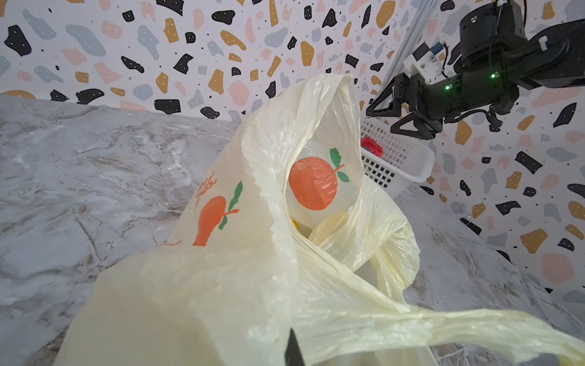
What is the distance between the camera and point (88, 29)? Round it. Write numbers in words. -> forty-seven centimetres
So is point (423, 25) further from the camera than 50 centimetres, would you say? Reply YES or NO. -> YES
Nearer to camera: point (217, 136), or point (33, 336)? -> point (33, 336)
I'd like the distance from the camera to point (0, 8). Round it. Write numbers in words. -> forty-one centimetres
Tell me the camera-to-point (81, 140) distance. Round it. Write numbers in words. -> forty-one centimetres
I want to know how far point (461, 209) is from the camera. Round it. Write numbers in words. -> seventy-four centimetres
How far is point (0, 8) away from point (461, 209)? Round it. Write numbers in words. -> one hundred four centimetres
